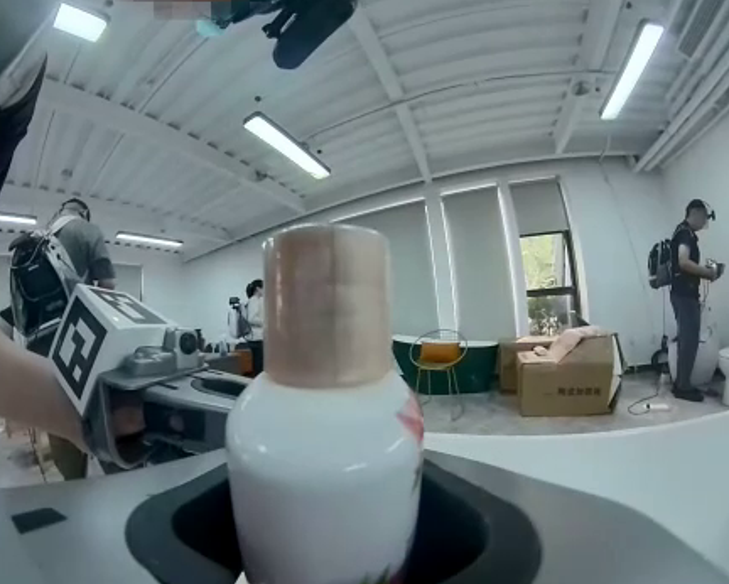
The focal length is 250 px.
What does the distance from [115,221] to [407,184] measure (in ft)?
16.95

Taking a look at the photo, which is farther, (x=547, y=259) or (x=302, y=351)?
(x=547, y=259)

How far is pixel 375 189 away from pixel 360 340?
169.58 inches

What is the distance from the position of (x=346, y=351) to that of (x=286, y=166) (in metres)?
3.97

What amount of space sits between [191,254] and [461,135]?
19.318ft

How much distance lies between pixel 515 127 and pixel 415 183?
1670 mm

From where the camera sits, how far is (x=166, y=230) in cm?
413.5

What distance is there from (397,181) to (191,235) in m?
4.14

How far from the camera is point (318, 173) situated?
3079mm

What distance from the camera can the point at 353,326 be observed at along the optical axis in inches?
2.91

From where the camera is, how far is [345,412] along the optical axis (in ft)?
0.22

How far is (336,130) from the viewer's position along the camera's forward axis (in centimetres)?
288.1

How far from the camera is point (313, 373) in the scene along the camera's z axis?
2.78 inches

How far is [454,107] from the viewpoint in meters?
2.62

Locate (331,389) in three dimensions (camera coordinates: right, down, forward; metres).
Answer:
(-0.009, 0.028, 0.071)

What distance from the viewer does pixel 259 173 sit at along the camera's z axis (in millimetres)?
2952

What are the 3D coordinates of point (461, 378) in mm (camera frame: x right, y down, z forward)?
(1175, 1003, 2884)

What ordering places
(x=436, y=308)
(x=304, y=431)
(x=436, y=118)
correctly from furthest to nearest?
(x=436, y=308)
(x=436, y=118)
(x=304, y=431)

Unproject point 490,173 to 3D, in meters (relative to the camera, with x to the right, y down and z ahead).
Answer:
(1.902, -1.813, 3.659)

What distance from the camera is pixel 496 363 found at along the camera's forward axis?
2917 millimetres

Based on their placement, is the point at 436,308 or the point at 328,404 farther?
the point at 436,308

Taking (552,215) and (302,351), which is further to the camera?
(552,215)

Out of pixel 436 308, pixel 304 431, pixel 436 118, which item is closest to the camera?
pixel 304 431
